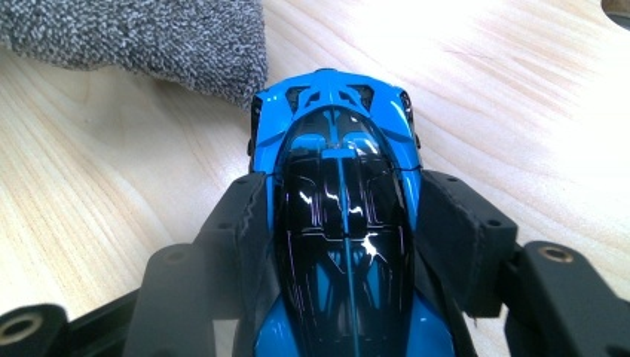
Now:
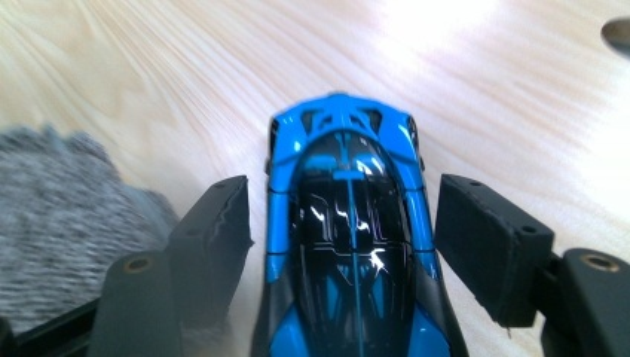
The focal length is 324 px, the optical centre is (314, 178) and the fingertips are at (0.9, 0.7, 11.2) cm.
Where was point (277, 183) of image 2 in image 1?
[260, 165]
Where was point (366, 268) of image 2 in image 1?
[359, 254]
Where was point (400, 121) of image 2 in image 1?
[393, 97]
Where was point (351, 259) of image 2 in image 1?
[343, 245]
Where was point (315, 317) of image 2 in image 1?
[305, 309]
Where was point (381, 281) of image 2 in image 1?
[376, 268]
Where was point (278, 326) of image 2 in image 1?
[264, 321]
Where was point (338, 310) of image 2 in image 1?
[329, 301]
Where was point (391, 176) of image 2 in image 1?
[385, 154]
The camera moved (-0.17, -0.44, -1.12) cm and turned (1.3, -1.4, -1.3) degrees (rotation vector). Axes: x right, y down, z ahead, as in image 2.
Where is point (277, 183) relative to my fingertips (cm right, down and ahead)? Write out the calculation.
In image 1: (260, 165)
Lens distortion: small
Corrected for the turn = (260, 165) rotated by (-1.3, 1.4, 1.3) degrees = (268, 171)
Disparity in y = 171 - 183 = -12 px
Pixels from centre = 171 - 178 = -7 px
Depth = (focal length × move down - pixels from centre × move ahead) / disparity = (324 × (-0.44) - (-7) × (-1.12)) / (-12) = (-142.56 - 7.84) / (-12) = -150.4 / (-12) = 12.5 cm
Right of the camera = (x - centre x) × depth / focal length = (277 - 314) × 12.5 / 324 = -1.4 cm
Down from the camera = (y - centre y) × depth / focal length = (183 - 178) × 12.5 / 324 = 0.2 cm
From the fingertips = (right, down, depth) - fingertips = (-1.4, 0.2, 12.5) - (0.9, 0.7, 11.2) = (-2.3, -0.5, 1.3) cm
Between the fingers? maybe
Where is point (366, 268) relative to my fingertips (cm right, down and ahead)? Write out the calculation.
In image 1: (359, 254)
Lens distortion: small
Corrected for the turn = (359, 254) rotated by (-1.3, 1.4, 1.3) degrees = (366, 263)
Disparity in y = 263 - 268 = -5 px, too small to triangulate
Estimated depth ≈ 10.4 cm
Right of the camera = (x - centre x) × depth / focal length = (366 - 314) × 10.4 / 324 = 1.7 cm
Down from the camera = (y - centre y) × depth / focal length = (268 - 178) × 10.4 / 324 = 2.9 cm
From the fingertips = (right, down, depth) - fingertips = (1.7, 2.9, 10.4) - (0.9, 0.7, 11.2) = (0.8, 2.2, -0.8) cm
Between the fingers? no
